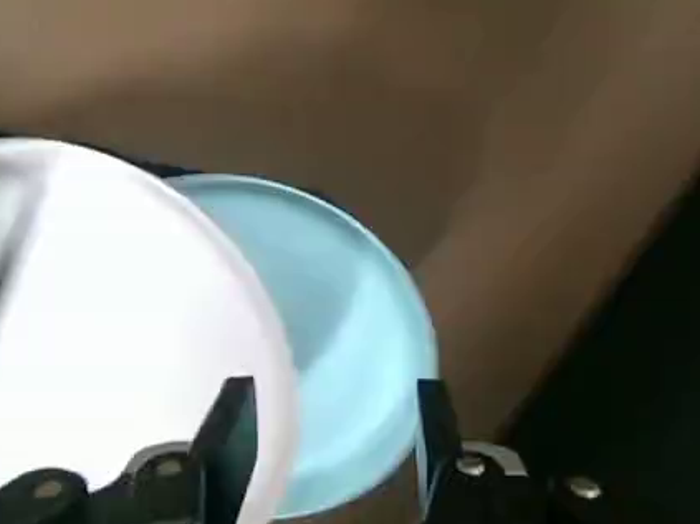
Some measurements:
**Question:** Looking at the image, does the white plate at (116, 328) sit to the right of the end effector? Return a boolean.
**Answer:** false

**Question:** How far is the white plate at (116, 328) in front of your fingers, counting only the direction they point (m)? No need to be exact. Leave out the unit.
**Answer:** 0.07

